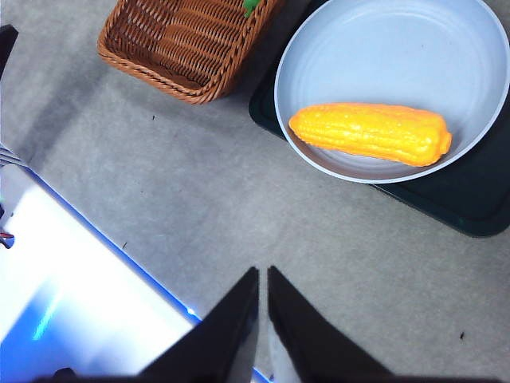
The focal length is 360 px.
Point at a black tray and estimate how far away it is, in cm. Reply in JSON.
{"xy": [466, 195], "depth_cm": 29.7}
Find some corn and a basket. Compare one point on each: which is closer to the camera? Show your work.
Corn: at (409, 136), depth ≈ 27.8 cm
Basket: at (186, 47), depth ≈ 43.8 cm
Compare the depths: 27.8 < 43.8
Closer to the camera: corn
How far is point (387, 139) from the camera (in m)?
0.29
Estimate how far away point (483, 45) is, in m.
0.31
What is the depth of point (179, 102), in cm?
43.8
